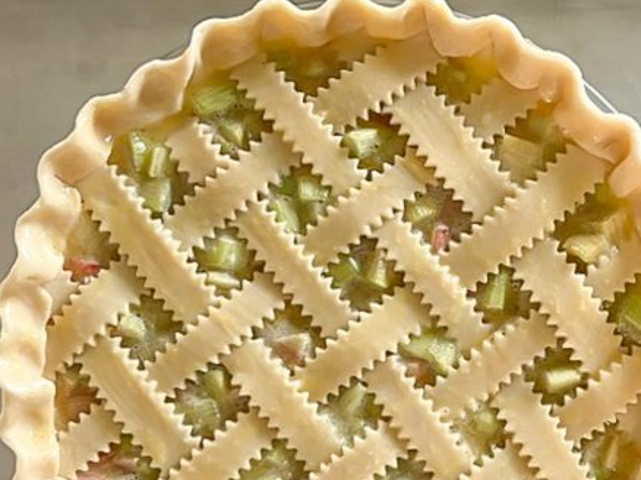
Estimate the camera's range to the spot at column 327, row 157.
68.7cm.
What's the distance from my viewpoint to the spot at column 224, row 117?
70.0cm.
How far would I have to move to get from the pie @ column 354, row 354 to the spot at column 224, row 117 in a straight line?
9.8cm.
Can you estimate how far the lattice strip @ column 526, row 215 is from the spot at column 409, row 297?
5.0cm.
